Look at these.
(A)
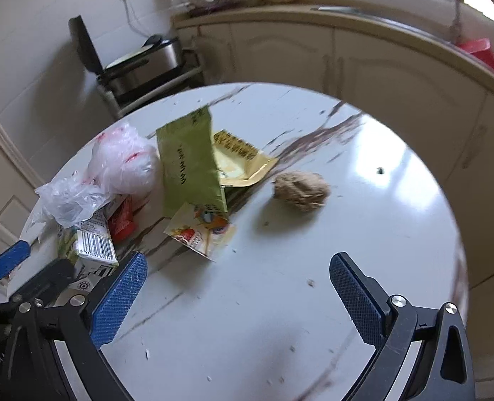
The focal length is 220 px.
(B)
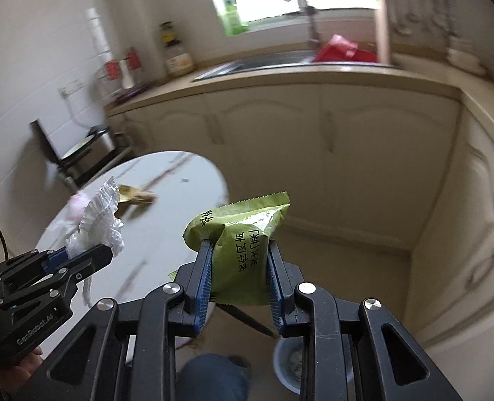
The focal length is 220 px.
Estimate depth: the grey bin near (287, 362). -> 59.6 centimetres
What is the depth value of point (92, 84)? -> 107.1 centimetres
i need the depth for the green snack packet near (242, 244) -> 10.4 centimetres
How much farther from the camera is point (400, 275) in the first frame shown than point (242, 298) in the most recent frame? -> 3.0 centimetres
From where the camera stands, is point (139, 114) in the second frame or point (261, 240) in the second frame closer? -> Point (261, 240) in the second frame
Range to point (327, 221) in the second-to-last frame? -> 17.4 centimetres
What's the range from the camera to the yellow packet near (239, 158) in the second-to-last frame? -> 21.0 centimetres
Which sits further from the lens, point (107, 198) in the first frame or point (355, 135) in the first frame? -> Point (355, 135) in the first frame
